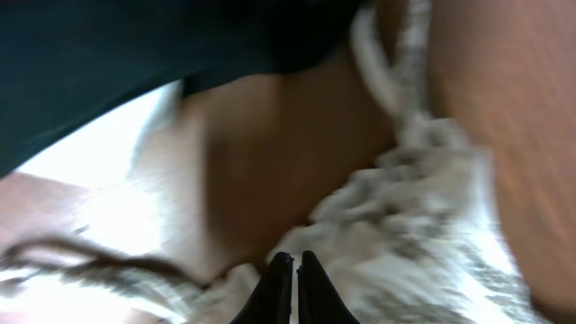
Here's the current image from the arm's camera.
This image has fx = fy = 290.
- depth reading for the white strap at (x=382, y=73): 14 centimetres
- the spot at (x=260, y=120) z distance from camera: 13 centimetres
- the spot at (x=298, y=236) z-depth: 14 centimetres
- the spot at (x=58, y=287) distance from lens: 12 centimetres
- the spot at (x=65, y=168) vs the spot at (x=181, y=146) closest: the spot at (x=65, y=168)
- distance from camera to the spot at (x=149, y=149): 12 centimetres
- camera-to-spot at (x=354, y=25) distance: 14 centimetres
